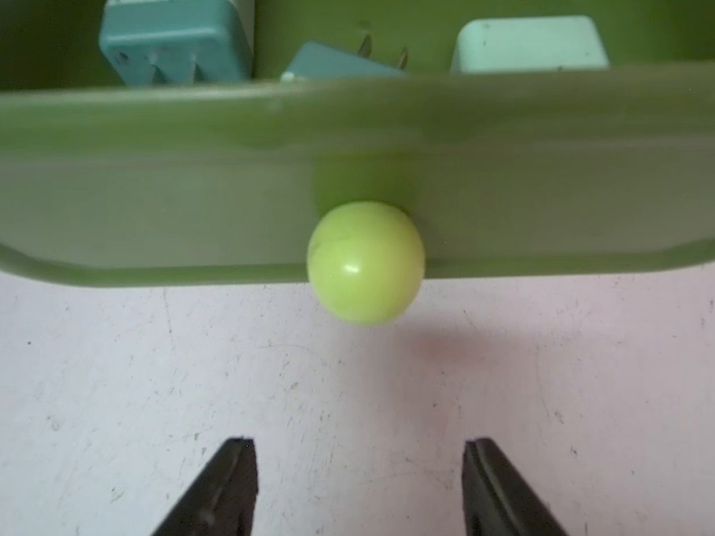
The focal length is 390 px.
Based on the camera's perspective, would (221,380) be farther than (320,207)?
Yes

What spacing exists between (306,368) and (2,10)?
0.14 metres

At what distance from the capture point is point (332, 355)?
6.90 inches

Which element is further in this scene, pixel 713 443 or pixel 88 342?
pixel 88 342

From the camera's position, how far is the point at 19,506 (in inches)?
6.34

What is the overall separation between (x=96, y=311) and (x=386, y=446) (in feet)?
0.48

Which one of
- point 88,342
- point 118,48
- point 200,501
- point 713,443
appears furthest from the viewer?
point 88,342

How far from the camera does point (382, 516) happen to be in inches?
5.94

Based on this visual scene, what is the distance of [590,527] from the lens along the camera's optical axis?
0.476 feet

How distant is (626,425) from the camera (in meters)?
0.16

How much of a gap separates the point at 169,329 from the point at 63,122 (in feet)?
0.46

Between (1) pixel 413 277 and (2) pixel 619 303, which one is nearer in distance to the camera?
(1) pixel 413 277

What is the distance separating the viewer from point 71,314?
19.1 cm

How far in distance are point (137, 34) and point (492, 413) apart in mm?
172

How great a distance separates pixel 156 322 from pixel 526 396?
0.551 feet

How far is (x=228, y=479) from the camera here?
0.08 meters

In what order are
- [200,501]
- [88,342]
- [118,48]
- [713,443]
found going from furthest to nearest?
1. [88,342]
2. [713,443]
3. [118,48]
4. [200,501]

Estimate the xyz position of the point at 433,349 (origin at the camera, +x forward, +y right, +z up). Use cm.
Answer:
(17.3, 3.4, -3.3)

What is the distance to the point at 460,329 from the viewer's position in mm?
176

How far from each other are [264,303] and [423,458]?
3.68 inches

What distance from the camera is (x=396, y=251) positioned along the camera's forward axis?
7.8 cm

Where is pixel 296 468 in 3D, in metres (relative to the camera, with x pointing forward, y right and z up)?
(0.159, -0.024, -0.073)

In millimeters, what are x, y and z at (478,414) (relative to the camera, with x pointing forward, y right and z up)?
(162, 50, -56)
